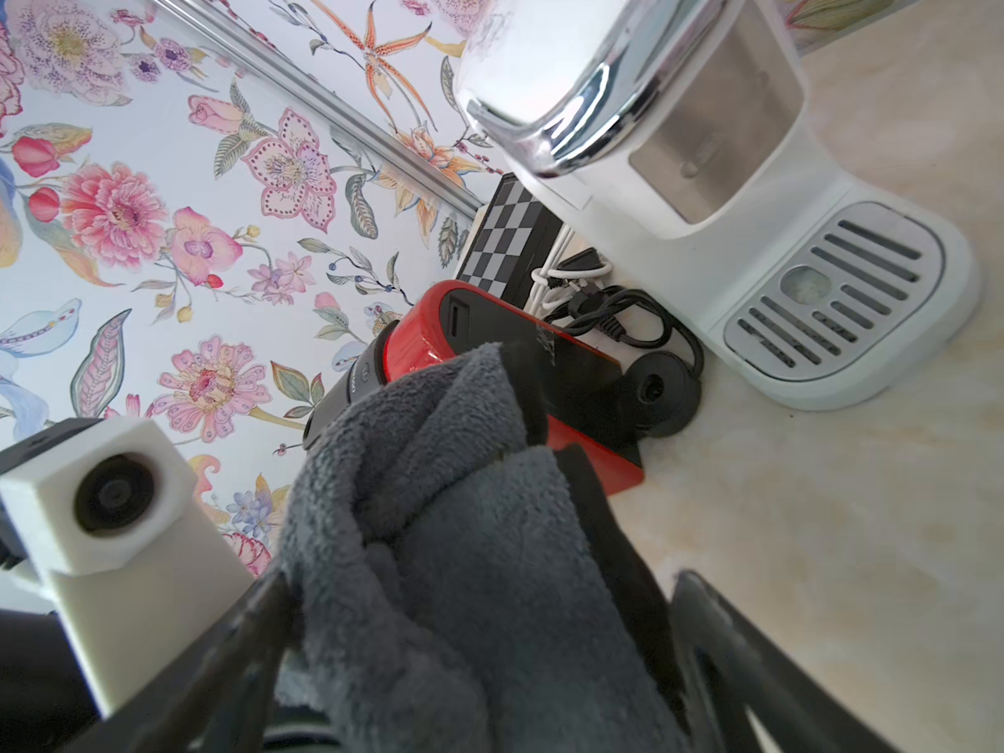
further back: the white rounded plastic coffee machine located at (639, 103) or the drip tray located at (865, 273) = drip tray
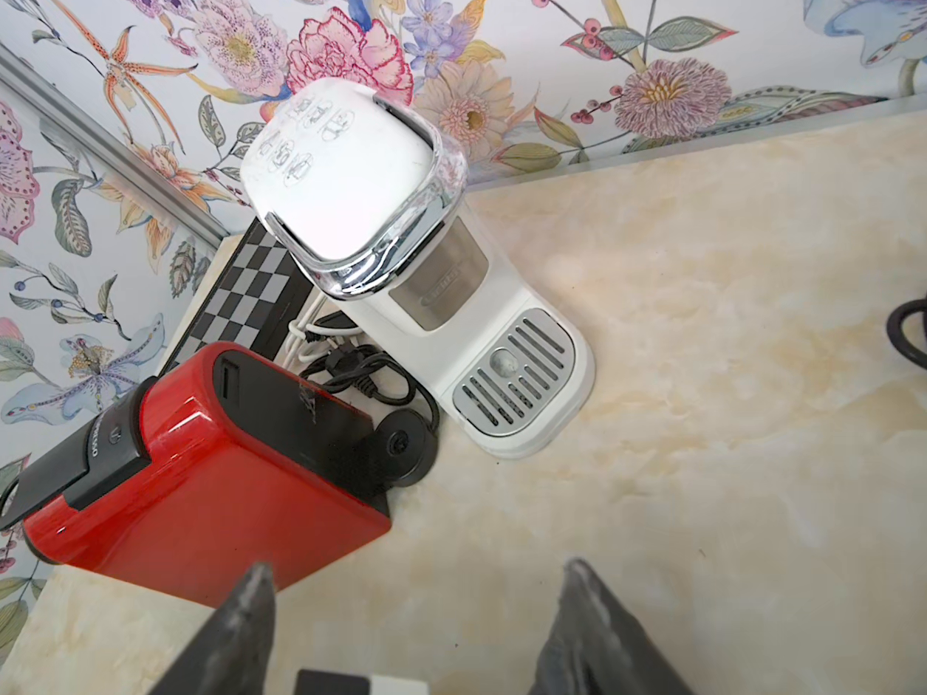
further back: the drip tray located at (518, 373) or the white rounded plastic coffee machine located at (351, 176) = drip tray
